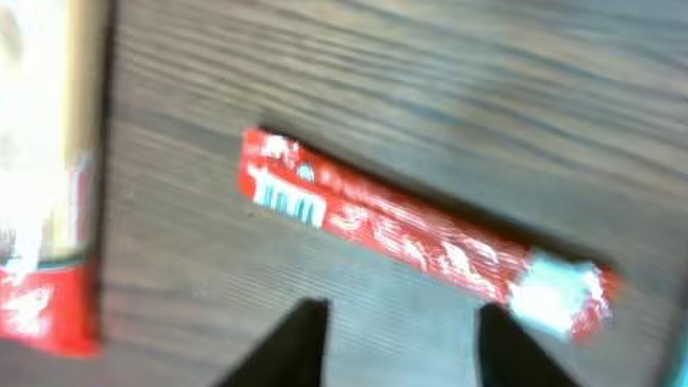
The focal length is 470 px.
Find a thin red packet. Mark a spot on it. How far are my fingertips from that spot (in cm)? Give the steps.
Where the fingertips would meet: pixel (403, 323), depth: about 9.5 cm
Thin red packet: pixel (556, 293), depth: about 18.3 cm
Forward = object depth - fingertip depth = 18.3 - 9.5 = 8.8 cm
Right of the fingertips: about 6.0 cm
Down from the fingertips: about 2.0 cm
Straight-line distance = sqrt(forward^2 + right^2 + down^2) = sqrt(8.8^2 + 6.0^2 + 2.0^2) = 10.8 cm
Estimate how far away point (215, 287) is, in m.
0.232
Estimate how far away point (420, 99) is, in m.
0.179
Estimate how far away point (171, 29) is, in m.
0.196
